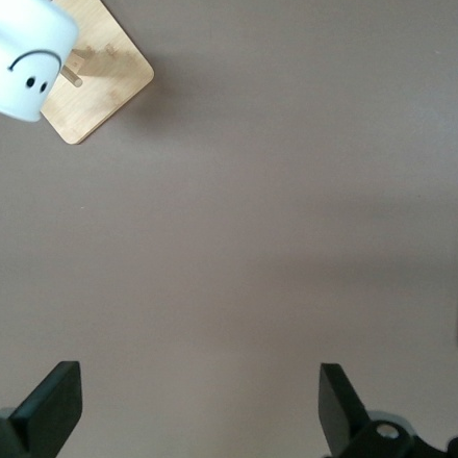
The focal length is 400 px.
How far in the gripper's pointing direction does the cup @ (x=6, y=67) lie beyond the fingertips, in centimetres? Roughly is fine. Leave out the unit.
13
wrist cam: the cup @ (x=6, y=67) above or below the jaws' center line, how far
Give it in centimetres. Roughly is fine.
up: 17
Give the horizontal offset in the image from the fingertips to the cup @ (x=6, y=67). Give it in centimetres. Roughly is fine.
left: 14
